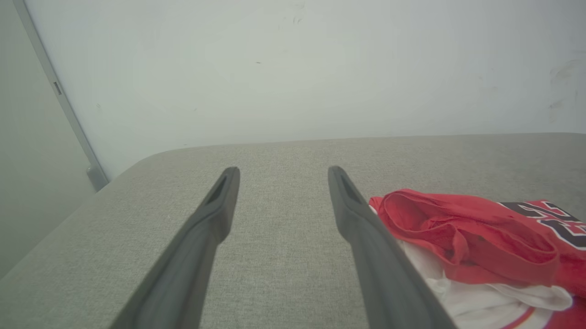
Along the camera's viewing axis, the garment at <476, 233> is 171 millimetres out.
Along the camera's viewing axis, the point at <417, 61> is 578 millimetres out.
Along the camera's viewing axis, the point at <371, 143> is 469 millimetres out.
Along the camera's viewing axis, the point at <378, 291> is 59 millimetres out.
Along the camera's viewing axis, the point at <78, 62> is 614 millimetres out.
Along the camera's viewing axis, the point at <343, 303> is 198 millimetres out.
